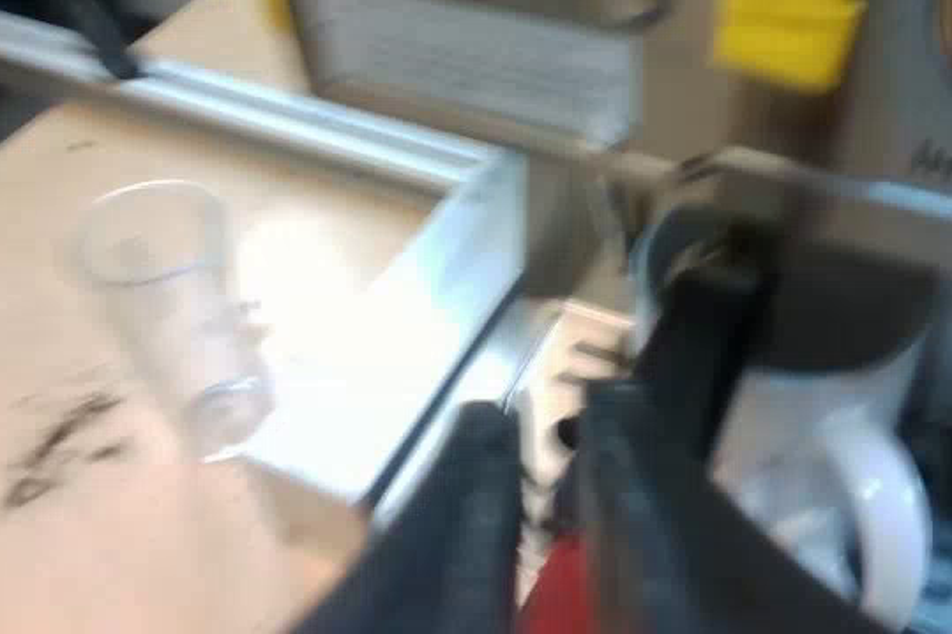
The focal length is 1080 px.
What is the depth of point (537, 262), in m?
0.425
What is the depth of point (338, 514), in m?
0.390
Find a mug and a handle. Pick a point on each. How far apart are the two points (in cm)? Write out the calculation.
Mug: at (811, 461), depth: about 30.1 cm
Handle: at (875, 467), depth: about 28.1 cm
Difference in the image plane: about 1.2 cm
Depth difference = 30.1 - 28.1 = 2.0 cm
Straight-line distance = sqrt(difference in the image plane^2 + depth difference^2) = sqrt(1.2^2 + 2.0^2) = 2.3 cm
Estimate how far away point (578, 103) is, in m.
0.211
